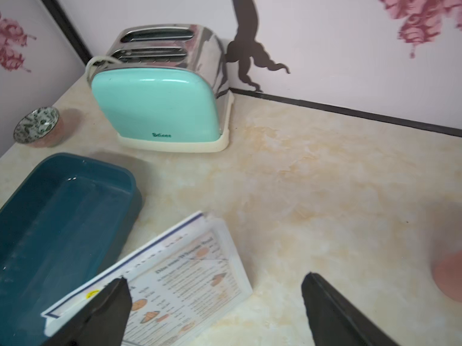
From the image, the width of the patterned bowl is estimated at 5 in.
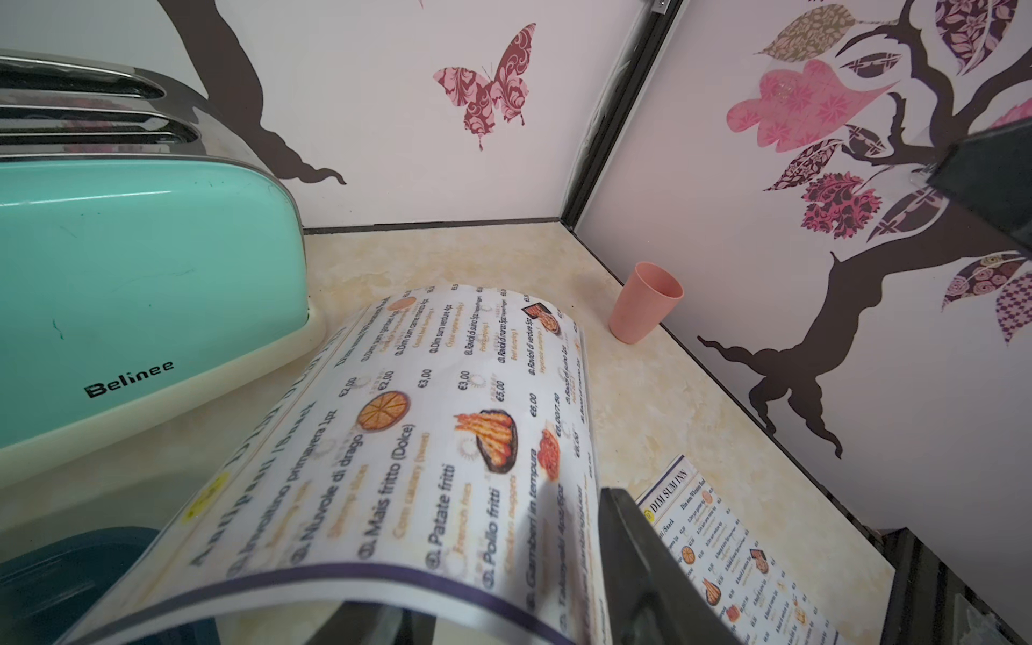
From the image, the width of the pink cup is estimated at 3 in.
